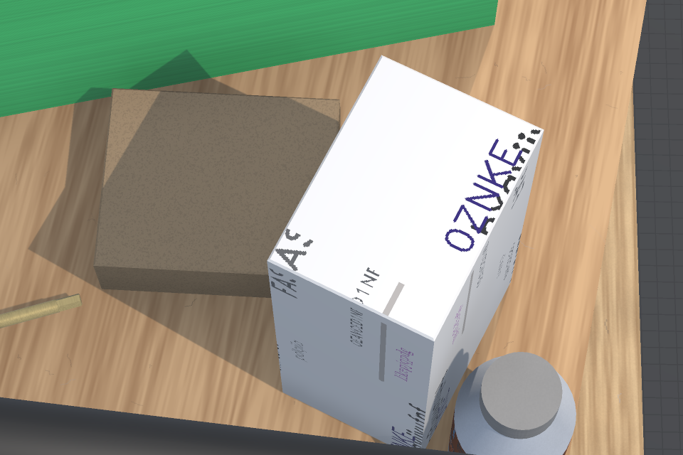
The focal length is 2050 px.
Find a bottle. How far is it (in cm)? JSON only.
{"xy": [514, 409], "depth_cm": 75.5}
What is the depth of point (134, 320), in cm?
87.3
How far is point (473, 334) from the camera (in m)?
0.823
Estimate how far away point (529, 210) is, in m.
0.890
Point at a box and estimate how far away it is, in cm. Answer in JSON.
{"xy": [400, 254], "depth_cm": 70.6}
